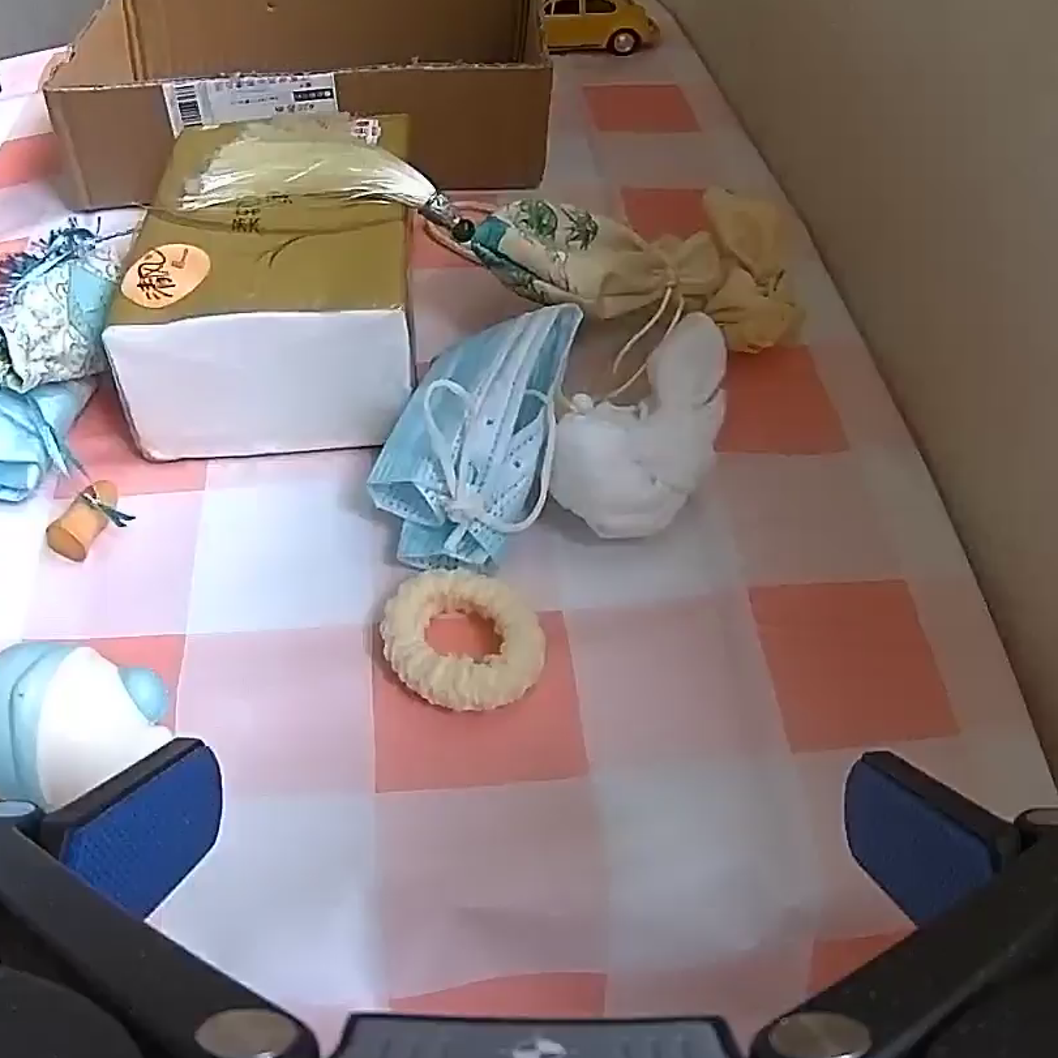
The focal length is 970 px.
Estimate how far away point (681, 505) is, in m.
0.310
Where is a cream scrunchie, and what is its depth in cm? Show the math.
Pixel: (450, 680)
Edge pixels: (382, 641), (544, 641)
Span in the image = 544 - 382 = 162 px
Physical span ≈ 4.3 cm
Depth = focal length · physical span / span in the image = 970 · 4.3 / 162 = 25.7 cm
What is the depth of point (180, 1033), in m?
0.055
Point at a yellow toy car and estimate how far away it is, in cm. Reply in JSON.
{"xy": [581, 8], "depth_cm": 51.2}
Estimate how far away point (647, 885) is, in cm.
23.0
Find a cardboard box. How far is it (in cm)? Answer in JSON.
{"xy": [291, 20], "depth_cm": 46.4}
